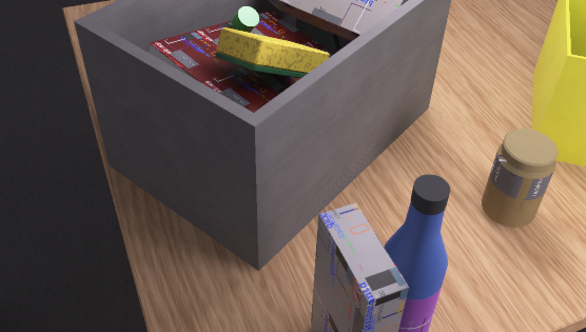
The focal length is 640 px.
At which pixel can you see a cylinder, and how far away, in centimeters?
(245, 19), 78.9 centimeters

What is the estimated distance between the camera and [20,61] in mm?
2263

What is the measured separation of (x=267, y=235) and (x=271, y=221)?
1.8 centimetres

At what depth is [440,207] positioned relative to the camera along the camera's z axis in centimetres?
51.5

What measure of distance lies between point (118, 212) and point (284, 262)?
21.5 centimetres

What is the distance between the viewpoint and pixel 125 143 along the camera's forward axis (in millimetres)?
783

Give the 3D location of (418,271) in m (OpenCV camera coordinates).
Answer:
(0.110, 0.092, 0.558)

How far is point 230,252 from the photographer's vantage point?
75.8 cm

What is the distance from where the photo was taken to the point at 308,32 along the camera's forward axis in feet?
3.308

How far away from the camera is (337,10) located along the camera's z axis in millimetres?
811

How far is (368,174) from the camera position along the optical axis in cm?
85.0

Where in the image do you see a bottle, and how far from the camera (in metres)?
(420,262), 0.554 metres

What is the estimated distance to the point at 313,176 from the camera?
2.417ft

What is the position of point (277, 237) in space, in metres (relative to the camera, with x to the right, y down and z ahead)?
(-0.017, 0.081, 0.738)
